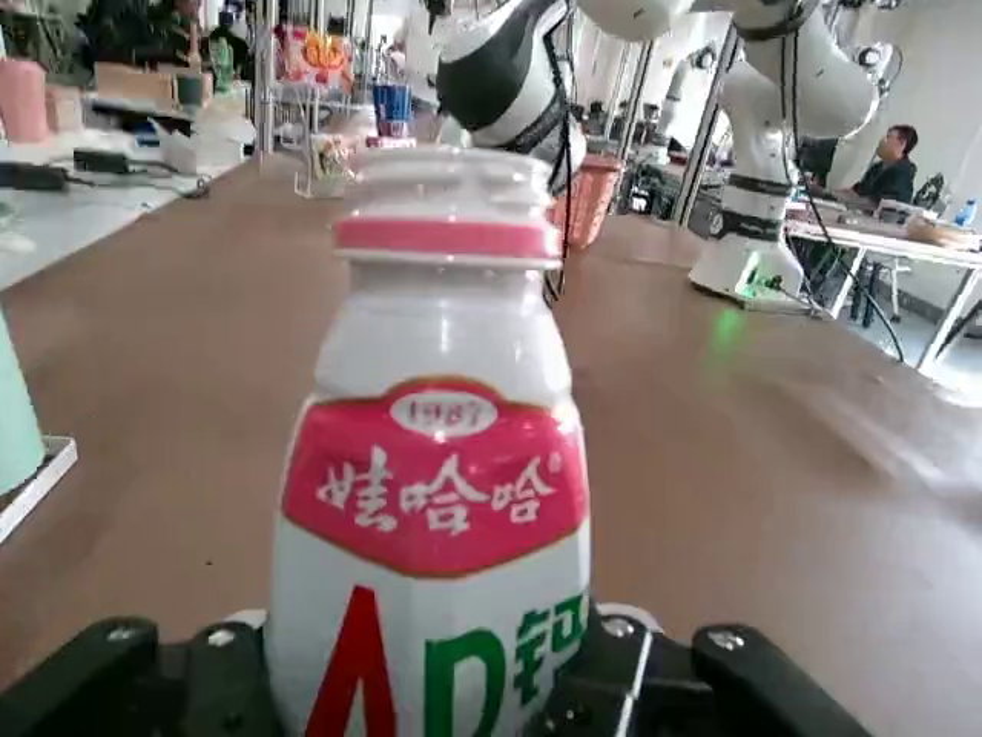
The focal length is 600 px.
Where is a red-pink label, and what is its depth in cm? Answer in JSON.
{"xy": [438, 479], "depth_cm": 8.5}
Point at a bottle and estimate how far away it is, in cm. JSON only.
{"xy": [427, 605], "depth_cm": 8.5}
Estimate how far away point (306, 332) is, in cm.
62.8
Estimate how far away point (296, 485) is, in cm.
9.1
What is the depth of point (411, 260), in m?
0.086
